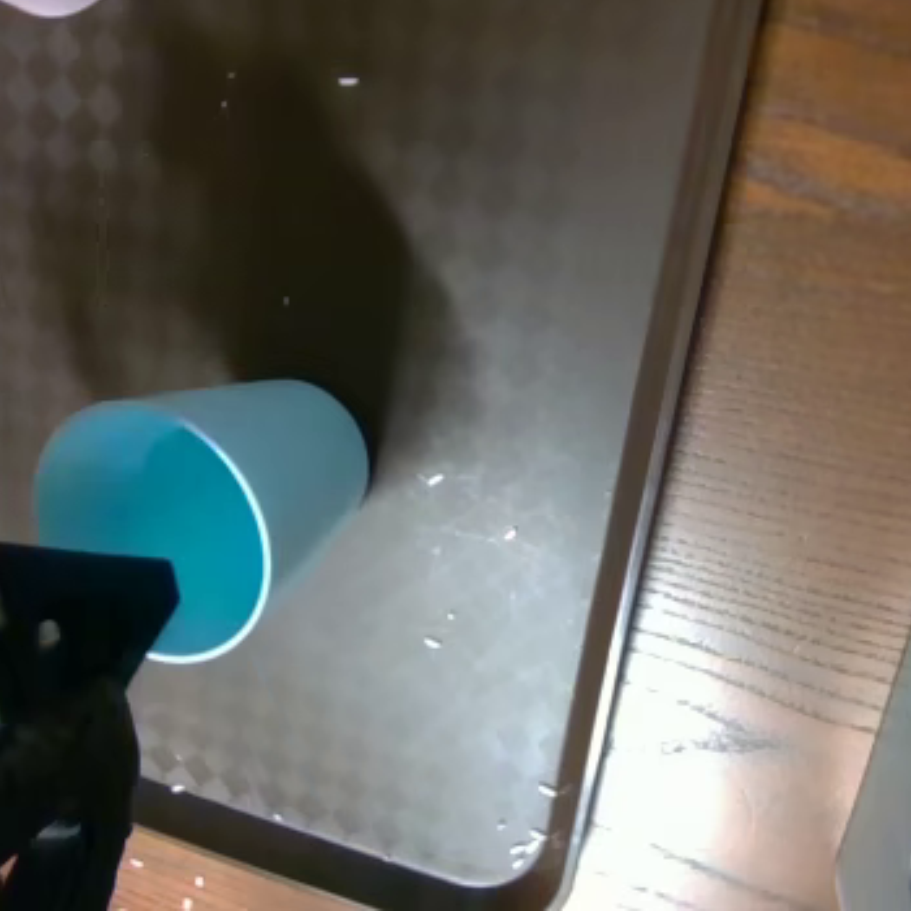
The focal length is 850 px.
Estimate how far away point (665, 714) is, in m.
0.308
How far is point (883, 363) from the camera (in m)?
0.262
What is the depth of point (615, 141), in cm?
26.3
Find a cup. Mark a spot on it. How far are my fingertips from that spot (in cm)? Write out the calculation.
Where the fingertips would meet: at (571, 749), depth ≈ 9.5 cm
Cup: at (204, 506), depth ≈ 28.2 cm
Forward = object depth − fingertip depth = 28.2 − 9.5 = 18.7 cm
Right of the fingertips ≈ -12.3 cm
Down from the fingertips ≈ -1.2 cm
Distance = √(forward² + right² + down²) = √(18.7² + (-12.3)² + (-1.2)²) = 22.4 cm
